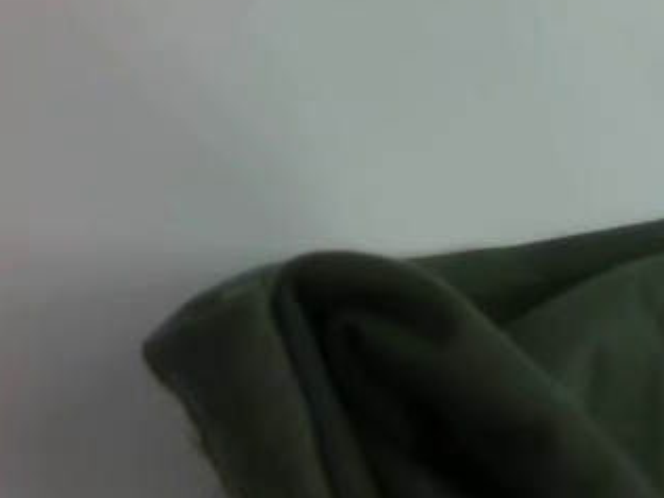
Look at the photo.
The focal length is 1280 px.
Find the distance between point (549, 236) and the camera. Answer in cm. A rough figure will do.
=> 37 centimeters
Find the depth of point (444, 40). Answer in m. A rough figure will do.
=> 0.39 meters
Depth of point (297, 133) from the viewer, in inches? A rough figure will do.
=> 13 inches
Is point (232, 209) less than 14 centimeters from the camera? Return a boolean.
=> False
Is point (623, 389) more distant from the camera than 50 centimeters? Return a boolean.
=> False
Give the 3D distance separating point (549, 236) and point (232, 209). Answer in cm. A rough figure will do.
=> 11 centimeters
